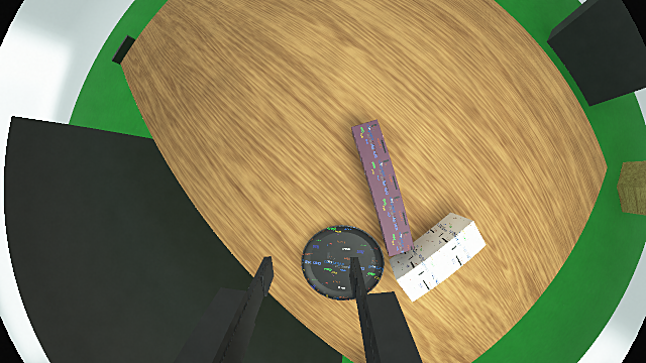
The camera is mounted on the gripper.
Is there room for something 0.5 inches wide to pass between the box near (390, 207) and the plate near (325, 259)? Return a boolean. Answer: False
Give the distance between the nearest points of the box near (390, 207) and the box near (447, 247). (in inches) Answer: 0.4
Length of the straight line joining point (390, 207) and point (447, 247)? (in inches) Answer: 4.3
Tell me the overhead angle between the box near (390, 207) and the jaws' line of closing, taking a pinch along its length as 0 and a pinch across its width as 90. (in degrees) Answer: 74
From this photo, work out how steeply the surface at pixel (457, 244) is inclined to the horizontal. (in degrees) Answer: 1
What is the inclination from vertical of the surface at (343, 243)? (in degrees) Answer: 90
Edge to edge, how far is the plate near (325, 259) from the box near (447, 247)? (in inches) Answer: 0.4
